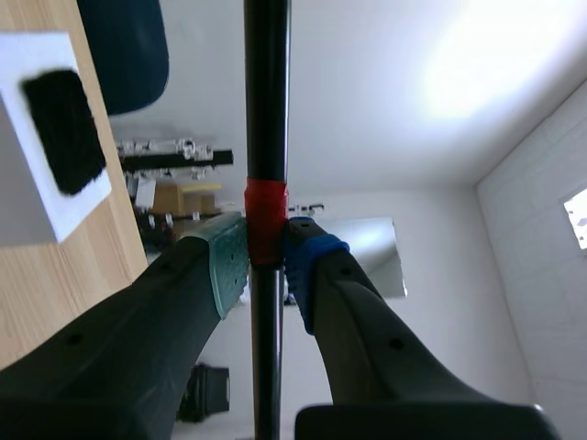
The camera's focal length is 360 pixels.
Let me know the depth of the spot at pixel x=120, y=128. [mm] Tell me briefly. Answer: The depth of the spot at pixel x=120, y=128 is 1856 millimeters.
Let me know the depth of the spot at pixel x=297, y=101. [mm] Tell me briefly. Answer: The depth of the spot at pixel x=297, y=101 is 1901 millimeters.
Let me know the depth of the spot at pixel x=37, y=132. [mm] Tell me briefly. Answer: The depth of the spot at pixel x=37, y=132 is 265 millimeters.
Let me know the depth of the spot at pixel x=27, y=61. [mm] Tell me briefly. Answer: The depth of the spot at pixel x=27, y=61 is 259 millimeters.
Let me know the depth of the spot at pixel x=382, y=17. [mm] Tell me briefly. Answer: The depth of the spot at pixel x=382, y=17 is 1488 millimeters.
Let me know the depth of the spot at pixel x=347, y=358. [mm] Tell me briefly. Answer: The depth of the spot at pixel x=347, y=358 is 73 millimeters.
